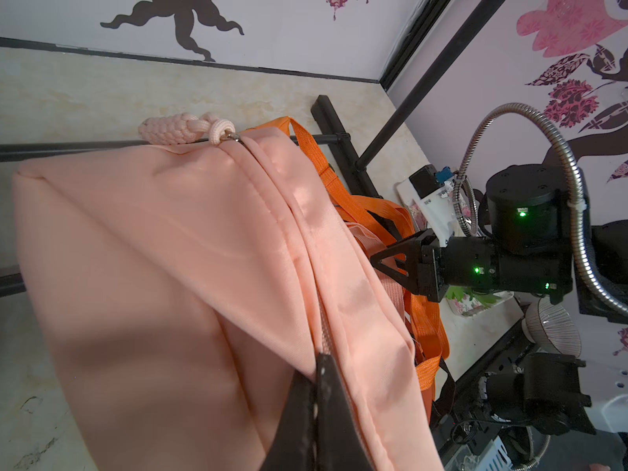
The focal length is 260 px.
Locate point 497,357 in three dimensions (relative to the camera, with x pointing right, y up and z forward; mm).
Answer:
(359, -223, 529)

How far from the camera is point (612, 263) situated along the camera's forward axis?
22.4 centimetres

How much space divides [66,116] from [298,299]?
49.3cm

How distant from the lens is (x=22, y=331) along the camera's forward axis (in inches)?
10.63

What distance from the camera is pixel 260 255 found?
9.4 cm

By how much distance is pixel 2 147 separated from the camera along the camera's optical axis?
307 mm

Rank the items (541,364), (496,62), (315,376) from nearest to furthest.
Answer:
(315,376) → (541,364) → (496,62)

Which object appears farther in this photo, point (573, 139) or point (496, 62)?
point (496, 62)

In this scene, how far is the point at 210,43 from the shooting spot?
0.55 metres

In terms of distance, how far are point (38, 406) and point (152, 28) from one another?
0.57 meters

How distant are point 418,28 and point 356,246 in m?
0.88

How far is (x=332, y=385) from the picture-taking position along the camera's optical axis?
80 mm

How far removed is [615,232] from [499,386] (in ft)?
1.07

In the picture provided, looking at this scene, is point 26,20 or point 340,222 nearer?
point 340,222

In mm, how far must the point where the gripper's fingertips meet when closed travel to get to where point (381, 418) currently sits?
30

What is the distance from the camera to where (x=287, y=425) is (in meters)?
0.07

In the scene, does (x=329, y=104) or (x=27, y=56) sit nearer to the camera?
(x=27, y=56)

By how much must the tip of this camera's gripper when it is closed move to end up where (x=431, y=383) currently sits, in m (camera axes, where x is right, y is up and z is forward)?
(0.138, -0.114, 0.217)

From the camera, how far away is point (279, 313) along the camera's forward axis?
0.09 meters

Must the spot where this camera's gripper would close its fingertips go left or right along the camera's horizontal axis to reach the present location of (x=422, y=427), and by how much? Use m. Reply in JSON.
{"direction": "right", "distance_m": 0.044}

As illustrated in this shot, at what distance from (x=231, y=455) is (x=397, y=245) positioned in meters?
0.30

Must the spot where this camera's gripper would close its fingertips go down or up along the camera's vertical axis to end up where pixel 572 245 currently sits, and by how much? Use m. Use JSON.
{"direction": "up", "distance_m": 0.040}

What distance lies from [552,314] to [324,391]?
75.2 cm

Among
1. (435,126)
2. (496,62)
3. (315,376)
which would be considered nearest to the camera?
(315,376)

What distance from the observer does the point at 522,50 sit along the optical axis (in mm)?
586

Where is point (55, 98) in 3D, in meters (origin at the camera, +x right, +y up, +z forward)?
(-0.384, 0.190, 0.379)

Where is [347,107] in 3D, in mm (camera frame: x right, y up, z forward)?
(89, 315, 681)
